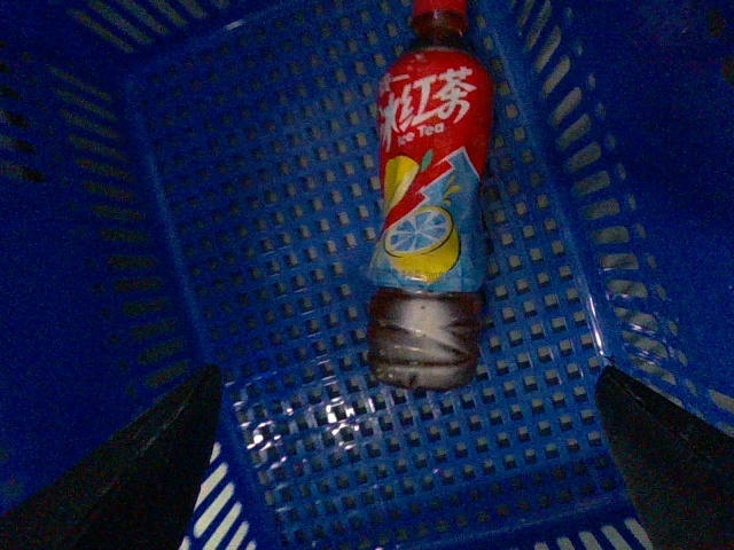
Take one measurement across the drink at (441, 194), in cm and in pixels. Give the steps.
True size ≈ 5.2 cm
Edges: (383, 192), (477, 196)
Apparent size = √((477 - 383)² + (196 - 192)²) = 94 px
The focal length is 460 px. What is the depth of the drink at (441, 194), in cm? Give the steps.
Depth = focal length · true size / apparent size = 460 · 5.2 / 94 = 25.4 cm
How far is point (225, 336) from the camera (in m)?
0.314
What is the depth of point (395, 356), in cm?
24.2
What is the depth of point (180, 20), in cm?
29.5
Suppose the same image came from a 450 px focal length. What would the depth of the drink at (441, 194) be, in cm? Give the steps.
Depth = focal length · true size / apparent size = 450 · 5.2 / 94 = 24.9 cm
